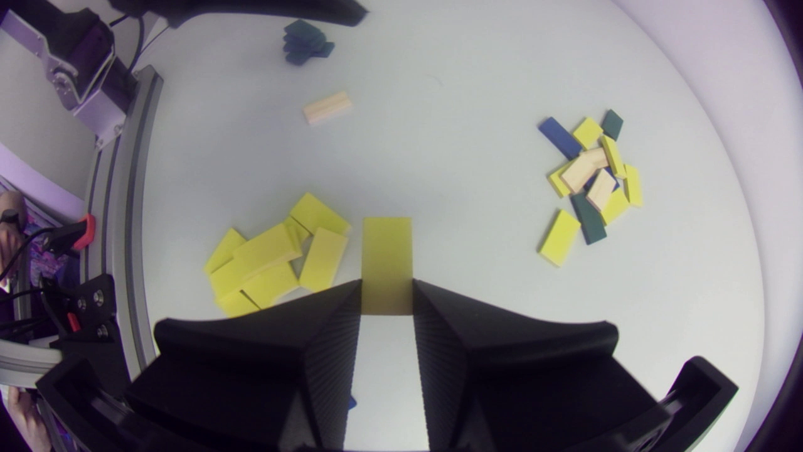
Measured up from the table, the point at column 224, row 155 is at 0.000 metres.
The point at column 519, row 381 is 0.134 metres above the table.
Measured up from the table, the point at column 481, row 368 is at 0.135 metres.
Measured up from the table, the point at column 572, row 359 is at 0.136 metres.
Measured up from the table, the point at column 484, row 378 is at 0.132 metres.
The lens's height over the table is 0.190 metres.
